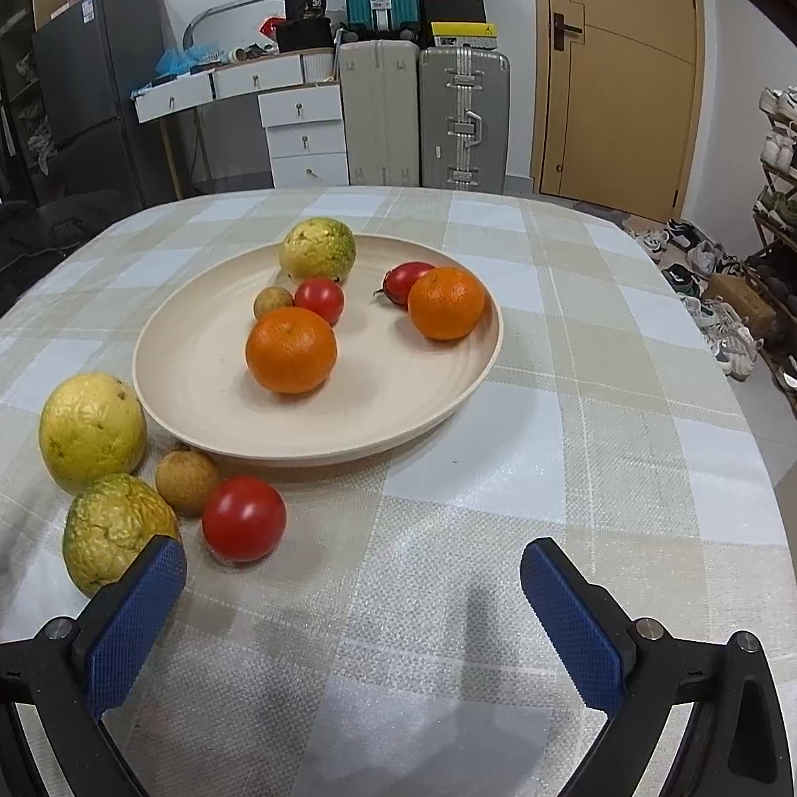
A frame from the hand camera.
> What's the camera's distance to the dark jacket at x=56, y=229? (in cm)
Somewhere near 60.9 centimeters.
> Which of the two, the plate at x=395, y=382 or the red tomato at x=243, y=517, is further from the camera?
The plate is more distant.
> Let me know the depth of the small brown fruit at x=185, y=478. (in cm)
It's about 14.5 centimeters away.
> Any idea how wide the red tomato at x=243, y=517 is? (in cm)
Maybe 2.9 centimeters.
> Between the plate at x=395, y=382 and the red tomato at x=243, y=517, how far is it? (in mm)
Somewhere around 103 millimeters.
